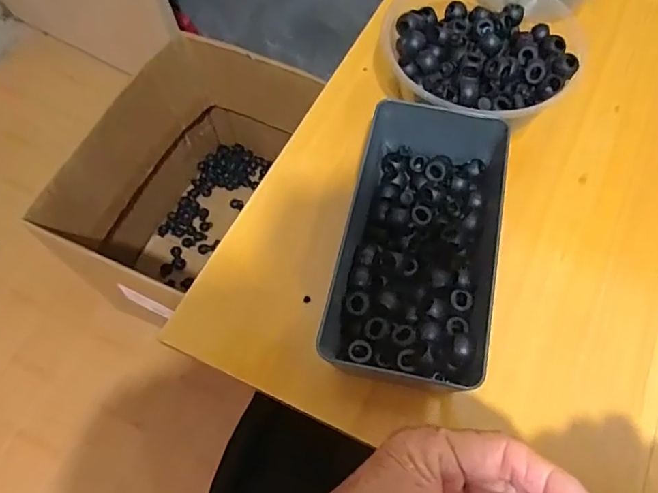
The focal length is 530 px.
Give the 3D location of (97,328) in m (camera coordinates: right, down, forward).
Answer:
(-0.361, 0.129, 0.862)

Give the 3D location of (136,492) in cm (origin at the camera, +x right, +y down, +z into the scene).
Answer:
(-27.2, 34.9, 77.5)

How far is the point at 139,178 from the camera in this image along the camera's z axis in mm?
813

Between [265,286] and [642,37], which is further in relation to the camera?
[642,37]

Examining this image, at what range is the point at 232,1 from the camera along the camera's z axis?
982 mm

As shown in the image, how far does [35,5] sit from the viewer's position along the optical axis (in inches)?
45.63

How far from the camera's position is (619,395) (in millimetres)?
309

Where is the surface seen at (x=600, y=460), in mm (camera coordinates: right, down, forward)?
(155, 123, 293)

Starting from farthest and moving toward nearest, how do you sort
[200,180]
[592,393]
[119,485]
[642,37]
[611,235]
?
[200,180] → [119,485] → [642,37] → [611,235] → [592,393]

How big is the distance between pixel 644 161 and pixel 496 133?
0.429ft

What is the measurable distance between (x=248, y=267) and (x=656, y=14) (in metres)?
0.419

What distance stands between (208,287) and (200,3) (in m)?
0.857

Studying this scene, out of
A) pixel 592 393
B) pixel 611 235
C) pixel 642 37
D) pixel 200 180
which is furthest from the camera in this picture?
pixel 200 180

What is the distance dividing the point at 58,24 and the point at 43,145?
0.286 m

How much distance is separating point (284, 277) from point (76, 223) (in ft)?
1.599

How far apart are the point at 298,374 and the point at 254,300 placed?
5.5 centimetres

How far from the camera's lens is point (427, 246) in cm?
35.2

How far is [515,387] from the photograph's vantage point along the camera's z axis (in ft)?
1.042

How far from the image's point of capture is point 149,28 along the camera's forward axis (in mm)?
911

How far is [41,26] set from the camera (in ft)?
4.022

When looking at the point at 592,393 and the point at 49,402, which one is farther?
the point at 49,402

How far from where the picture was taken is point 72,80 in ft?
3.681
